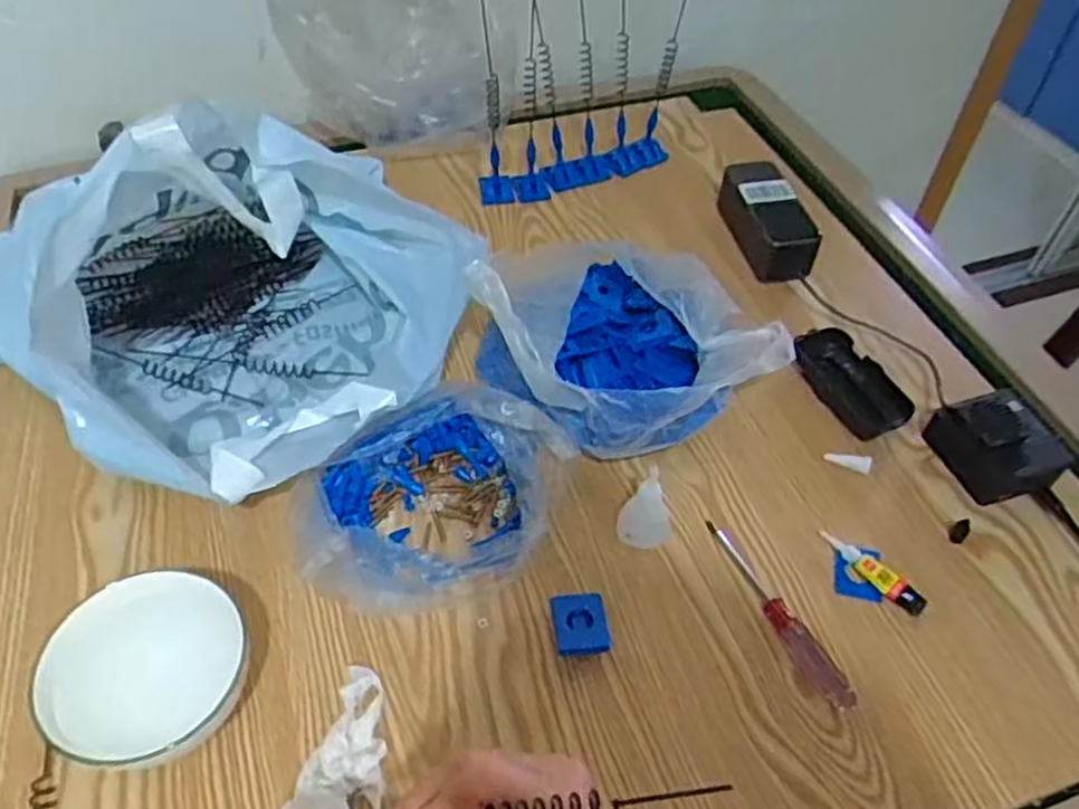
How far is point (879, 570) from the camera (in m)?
0.56
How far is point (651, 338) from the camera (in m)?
0.56
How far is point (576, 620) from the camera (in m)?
0.52
